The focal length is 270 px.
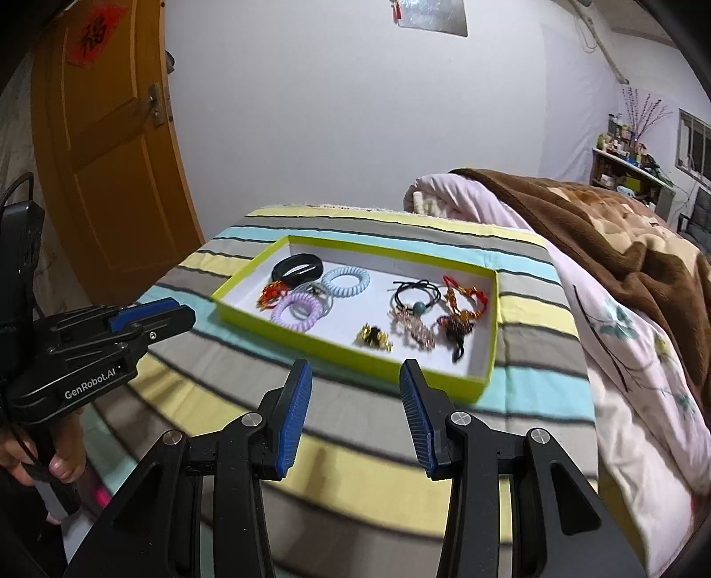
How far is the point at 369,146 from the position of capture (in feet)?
3.89

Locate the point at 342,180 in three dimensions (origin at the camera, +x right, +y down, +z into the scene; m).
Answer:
(-0.056, -0.588, 1.281)

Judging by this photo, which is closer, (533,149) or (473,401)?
(473,401)

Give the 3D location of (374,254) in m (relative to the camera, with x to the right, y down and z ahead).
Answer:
(0.025, -0.053, 0.326)

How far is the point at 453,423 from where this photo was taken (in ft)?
0.24

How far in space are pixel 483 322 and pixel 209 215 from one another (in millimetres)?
1429

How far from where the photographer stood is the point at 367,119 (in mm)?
1100

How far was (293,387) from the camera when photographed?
0.10 meters

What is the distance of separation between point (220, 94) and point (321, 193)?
74.0 cm

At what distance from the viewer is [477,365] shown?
0.703ft

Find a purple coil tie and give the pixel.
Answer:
(298, 311)

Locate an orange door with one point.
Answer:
(115, 169)

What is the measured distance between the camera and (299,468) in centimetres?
16.1

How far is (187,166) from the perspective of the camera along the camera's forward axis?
1074 millimetres

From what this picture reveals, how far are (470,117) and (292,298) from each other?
1453mm

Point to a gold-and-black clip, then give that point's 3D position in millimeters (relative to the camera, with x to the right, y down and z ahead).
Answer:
(374, 338), at (19, 34, 237)

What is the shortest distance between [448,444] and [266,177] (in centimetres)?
137.8

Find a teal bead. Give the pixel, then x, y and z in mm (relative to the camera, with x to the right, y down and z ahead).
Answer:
(418, 308), at (63, 10, 260)

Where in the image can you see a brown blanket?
(613, 231)

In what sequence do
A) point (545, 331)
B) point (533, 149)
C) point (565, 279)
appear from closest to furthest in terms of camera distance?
1. point (545, 331)
2. point (565, 279)
3. point (533, 149)

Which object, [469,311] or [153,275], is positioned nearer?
[469,311]

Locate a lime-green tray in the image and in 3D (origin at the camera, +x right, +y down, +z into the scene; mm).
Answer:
(347, 351), at (-5, 41, 209)

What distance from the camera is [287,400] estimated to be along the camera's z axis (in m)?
0.09
